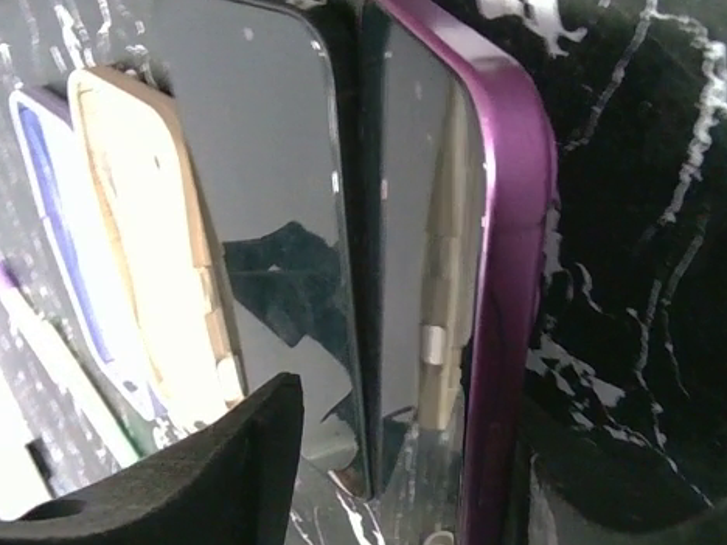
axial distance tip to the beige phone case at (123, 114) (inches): 4
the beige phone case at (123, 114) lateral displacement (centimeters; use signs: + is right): -9
